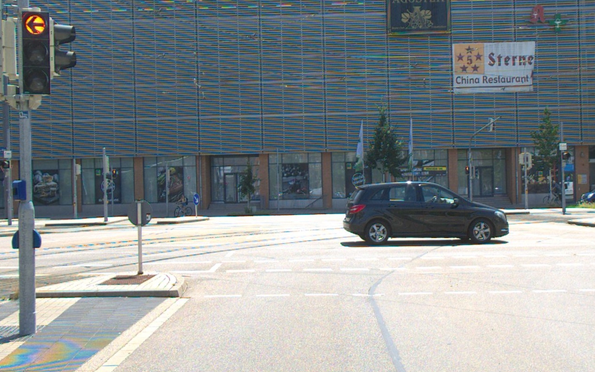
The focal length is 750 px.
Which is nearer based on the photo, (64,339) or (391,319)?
(64,339)

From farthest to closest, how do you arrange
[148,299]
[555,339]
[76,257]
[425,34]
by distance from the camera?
[425,34] > [76,257] > [148,299] > [555,339]

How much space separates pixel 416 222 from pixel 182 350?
41.3 ft

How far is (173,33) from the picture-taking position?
211 feet

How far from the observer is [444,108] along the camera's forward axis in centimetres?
6311

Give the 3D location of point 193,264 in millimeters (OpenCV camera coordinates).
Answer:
(-2064, 1494, 15164)

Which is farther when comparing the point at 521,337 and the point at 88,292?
the point at 88,292

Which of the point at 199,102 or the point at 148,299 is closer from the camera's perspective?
the point at 148,299

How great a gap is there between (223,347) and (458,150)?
60.4 meters

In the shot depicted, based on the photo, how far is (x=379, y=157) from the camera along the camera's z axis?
5485cm

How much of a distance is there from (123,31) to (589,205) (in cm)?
4083

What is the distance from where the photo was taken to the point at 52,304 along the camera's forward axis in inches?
396

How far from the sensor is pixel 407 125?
6322cm

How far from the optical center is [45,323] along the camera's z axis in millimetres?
8611

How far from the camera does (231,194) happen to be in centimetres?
6671

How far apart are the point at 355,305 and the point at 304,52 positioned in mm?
55271

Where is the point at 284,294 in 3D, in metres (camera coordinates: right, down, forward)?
(-0.18, 1.49, 10.89)

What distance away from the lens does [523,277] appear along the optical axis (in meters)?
12.4

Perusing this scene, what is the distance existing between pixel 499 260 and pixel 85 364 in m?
10.3

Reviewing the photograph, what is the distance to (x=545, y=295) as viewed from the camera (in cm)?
1059

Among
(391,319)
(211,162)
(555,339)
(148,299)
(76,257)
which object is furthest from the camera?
(211,162)

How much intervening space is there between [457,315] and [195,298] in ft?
11.8

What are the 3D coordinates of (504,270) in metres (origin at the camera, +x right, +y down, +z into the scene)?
(3.74, 1.46, 13.49)
